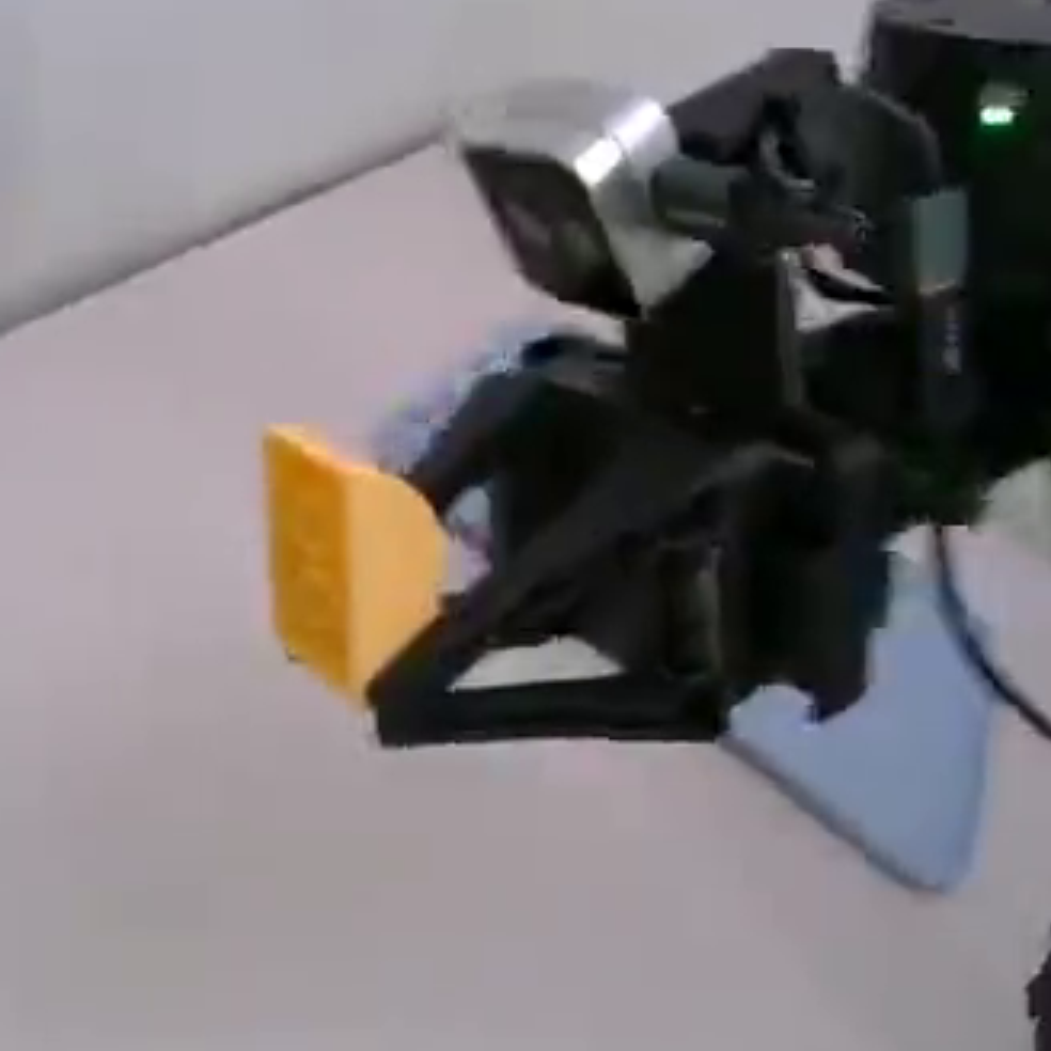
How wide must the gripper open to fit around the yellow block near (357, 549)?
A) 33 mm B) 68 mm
A) 33 mm
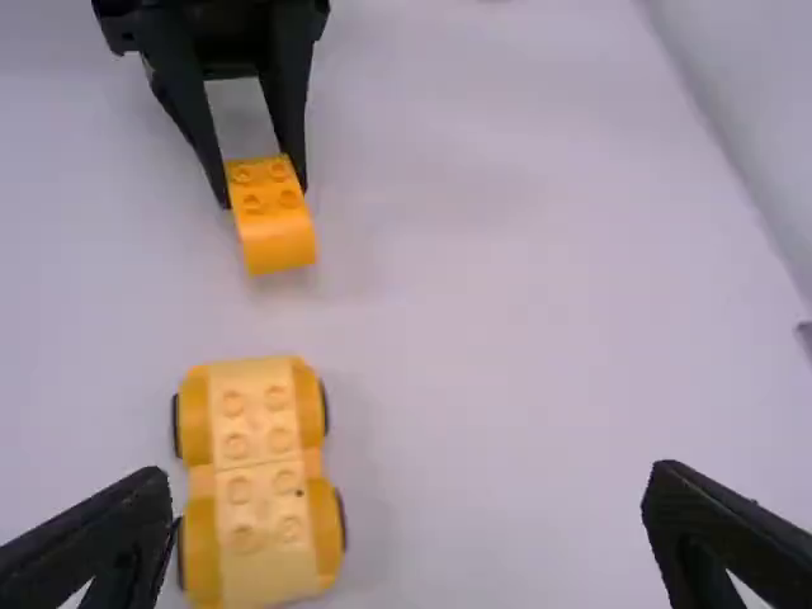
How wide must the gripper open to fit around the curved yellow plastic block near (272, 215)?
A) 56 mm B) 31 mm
B) 31 mm
